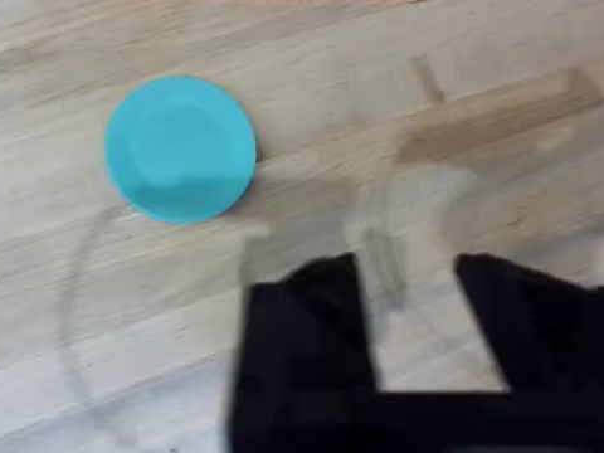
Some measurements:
### For this image, determine the depth of the spot at [507, 38]. (in cm)
41.0 cm

### How far back from the lens is the spot at [576, 37]? (in cm)
42.0 cm

### Distance, the spot at [576, 37] to the spot at [215, 19]? (in cm)
32.4 cm

### Roughly how far is the spot at [62, 78] from the spot at [366, 55] in the actual scene? (in cm)
24.5 cm

### Guess how far the spot at [366, 55] is from the lens. (in cm)
39.1 cm

### In the actual world, the spot at [149, 137] is how far from the spot at [507, 38]? (in cm)
32.2 cm

